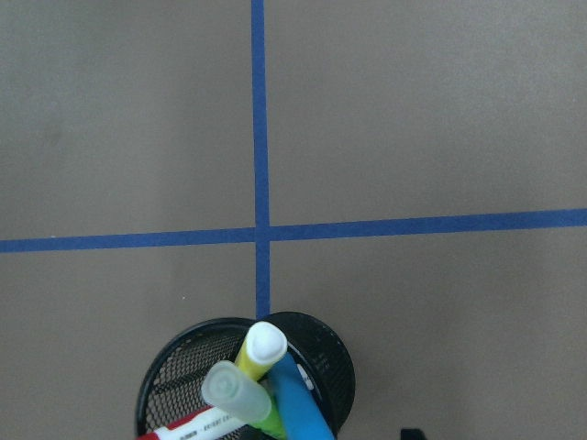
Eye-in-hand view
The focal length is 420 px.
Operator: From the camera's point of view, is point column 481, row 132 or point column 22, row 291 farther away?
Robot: point column 22, row 291
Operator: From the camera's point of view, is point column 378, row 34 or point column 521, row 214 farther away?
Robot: point column 378, row 34
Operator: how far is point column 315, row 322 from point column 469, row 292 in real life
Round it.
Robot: about 9 centimeters
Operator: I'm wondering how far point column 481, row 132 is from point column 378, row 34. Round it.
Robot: about 10 centimeters
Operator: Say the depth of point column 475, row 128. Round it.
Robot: about 26 centimeters
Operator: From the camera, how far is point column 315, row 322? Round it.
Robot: about 26 centimeters
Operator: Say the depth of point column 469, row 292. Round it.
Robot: about 25 centimeters
